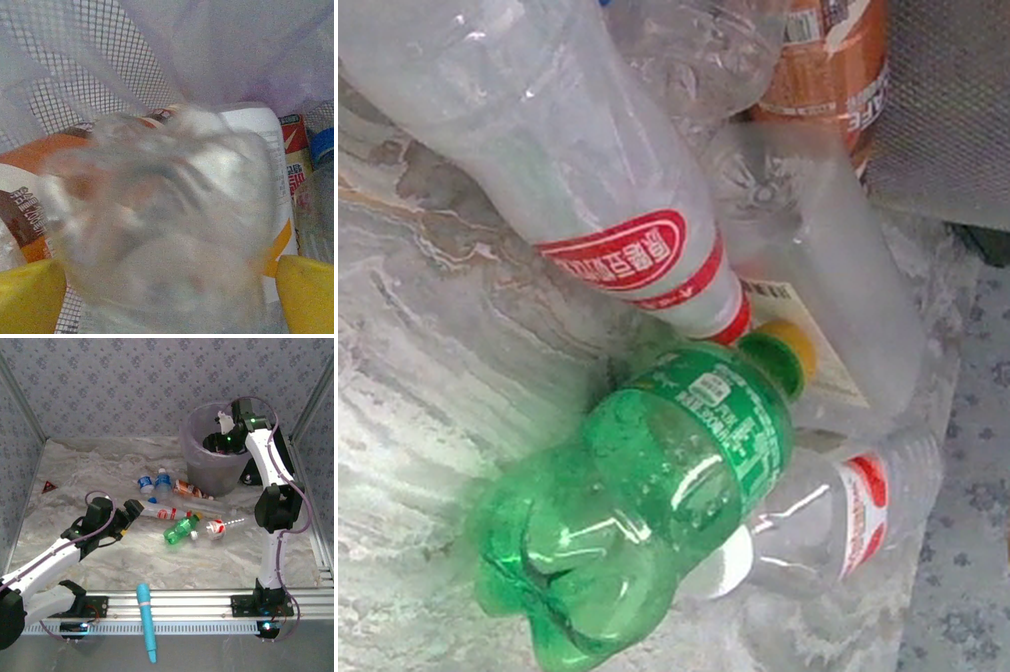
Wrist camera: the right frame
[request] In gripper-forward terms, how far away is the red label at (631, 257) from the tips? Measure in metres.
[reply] 0.121 m
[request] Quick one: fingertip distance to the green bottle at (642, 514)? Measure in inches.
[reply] 5.6 in
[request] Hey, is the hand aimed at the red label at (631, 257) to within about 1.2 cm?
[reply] no
